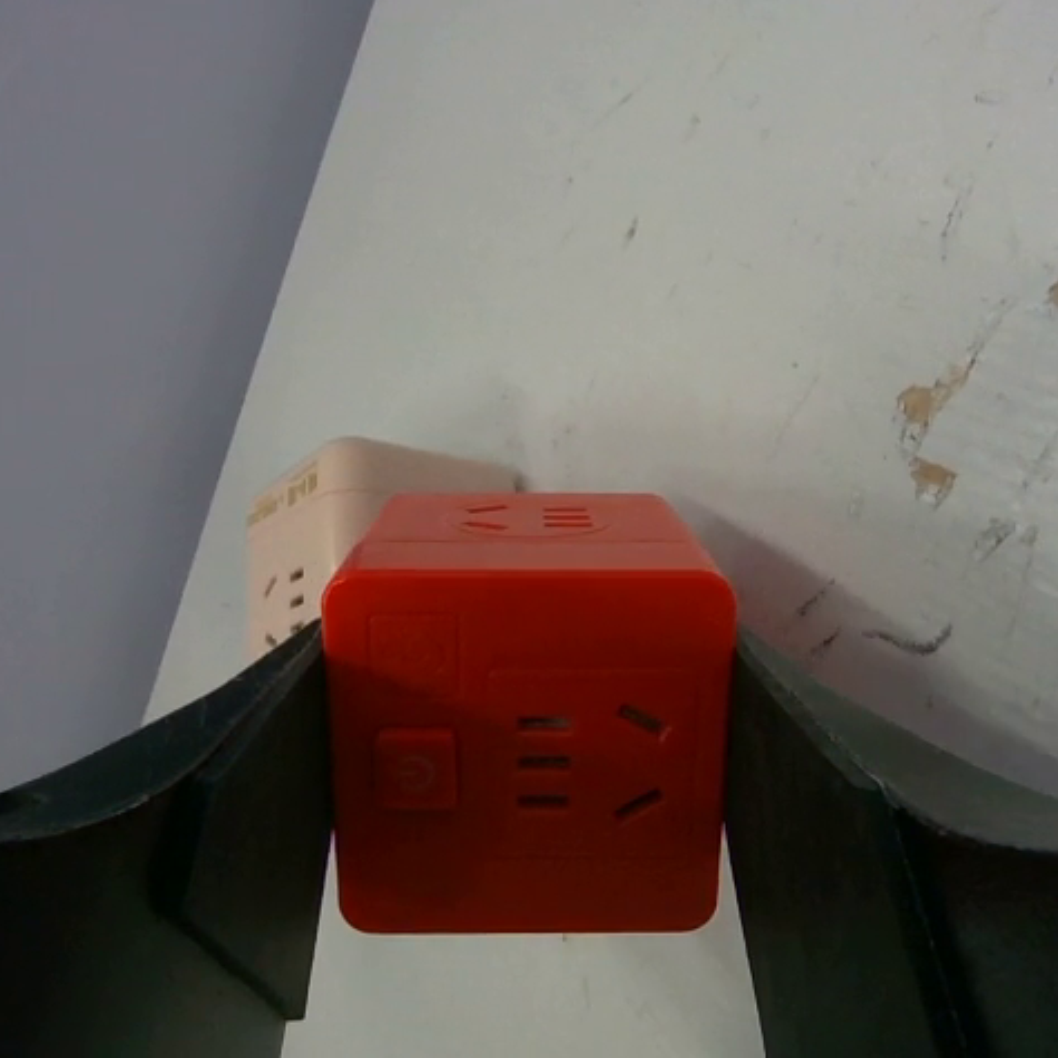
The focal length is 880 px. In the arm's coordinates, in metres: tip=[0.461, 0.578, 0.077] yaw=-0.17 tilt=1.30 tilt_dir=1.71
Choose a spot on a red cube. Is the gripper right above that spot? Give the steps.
Red cube: pixel (527, 724)
Spot straight below the gripper: (532, 641)
Error right in the image ≈ 0.016 m
Error up in the image ≈ -0.016 m
Image right, in the arm's axes = (cos(yaw), sin(yaw)) = (cos(-0.17), sin(-0.17)) = (0.986, -0.169)
Image up, in the arm's axes = (-sin(yaw), cos(yaw)) = (0.169, 0.986)
Move = error right × image right + error up × image up = 0.016 × (0.986, -0.169) + (-0.016) × (0.169, 0.986) = (0.013, -0.018) m
Goal = tip + move = (0.461, 0.578) + (0.013, -0.018) = (0.474, 0.560) m
Distance to move = √(0.013² + (-0.018)²) = 0.022 m
Lined up (within 0.02 m)? 0.022 ≥ 0.02, so no
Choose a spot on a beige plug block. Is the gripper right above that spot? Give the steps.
Beige plug block: pixel (311, 512)
Spot straight below the gripper: (532, 641)
Error right in the image ≈ -0.066 m
Error up in the image ≈ 0.036 m
Image right, in the arm's axes = (cos(yaw), sin(yaw)) = (cos(-0.17), sin(-0.17)) = (0.986, -0.169)
Image up, in the arm's axes = (-sin(yaw), cos(yaw)) = (0.169, 0.986)
Move = error right × image right + error up × image up = -0.066 × (0.986, -0.169) + 0.036 × (0.169, 0.986) = (-0.059, 0.047) m
Goal = tip + move = (0.461, 0.578) + (-0.059, 0.047) = (0.402, 0.625) m
Distance to move = √((-0.059)² + 0.047²) = 0.075 m
Lined up (within 0.02 m)? 0.075 ≥ 0.02, so no
